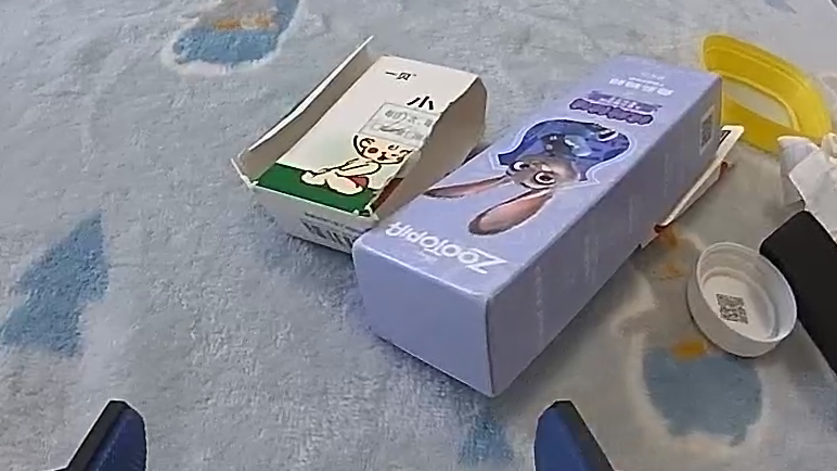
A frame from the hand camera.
So which is further, the white cap or the blue fleece-covered table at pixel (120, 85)?
Options: the white cap | the blue fleece-covered table
the blue fleece-covered table
would the purple cartoon box be more than 7 cm across
Options: Yes | No
No
Does the purple cartoon box or the open white carton sit farther from the camera?
Options: the open white carton | the purple cartoon box
the open white carton
